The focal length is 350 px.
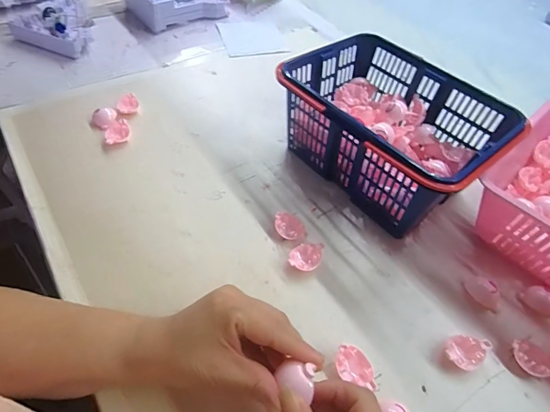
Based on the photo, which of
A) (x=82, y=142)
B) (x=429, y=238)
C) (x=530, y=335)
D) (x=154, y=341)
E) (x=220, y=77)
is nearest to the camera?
(x=154, y=341)

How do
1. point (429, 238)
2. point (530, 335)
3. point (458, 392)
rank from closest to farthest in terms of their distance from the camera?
point (458, 392) < point (530, 335) < point (429, 238)

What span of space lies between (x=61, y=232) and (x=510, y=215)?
446 mm

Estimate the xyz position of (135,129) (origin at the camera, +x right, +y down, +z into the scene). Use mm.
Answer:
(-186, -103, 472)

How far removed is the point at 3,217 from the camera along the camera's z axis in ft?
3.36

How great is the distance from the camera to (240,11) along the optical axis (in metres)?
0.71

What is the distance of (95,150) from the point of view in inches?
17.68

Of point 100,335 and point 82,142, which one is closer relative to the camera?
point 100,335

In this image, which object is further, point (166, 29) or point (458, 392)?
point (166, 29)

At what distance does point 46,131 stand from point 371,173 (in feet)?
1.37

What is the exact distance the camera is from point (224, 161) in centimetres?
45.0

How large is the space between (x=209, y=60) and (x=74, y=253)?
1.287 ft

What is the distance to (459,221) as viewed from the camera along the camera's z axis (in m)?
0.42

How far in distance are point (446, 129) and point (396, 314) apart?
234 mm

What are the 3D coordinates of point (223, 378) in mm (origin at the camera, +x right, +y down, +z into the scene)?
(-35, 115, 236)

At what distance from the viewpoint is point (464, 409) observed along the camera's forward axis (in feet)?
0.95

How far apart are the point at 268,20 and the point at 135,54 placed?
0.930 feet

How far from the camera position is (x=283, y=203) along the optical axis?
1.363 feet

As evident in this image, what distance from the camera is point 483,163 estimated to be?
32.0cm

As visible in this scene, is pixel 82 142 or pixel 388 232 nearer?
pixel 388 232

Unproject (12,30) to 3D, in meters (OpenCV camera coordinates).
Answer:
(-0.444, -0.296, 0.597)

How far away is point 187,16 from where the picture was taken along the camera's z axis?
660 millimetres

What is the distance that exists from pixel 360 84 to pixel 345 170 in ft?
0.45
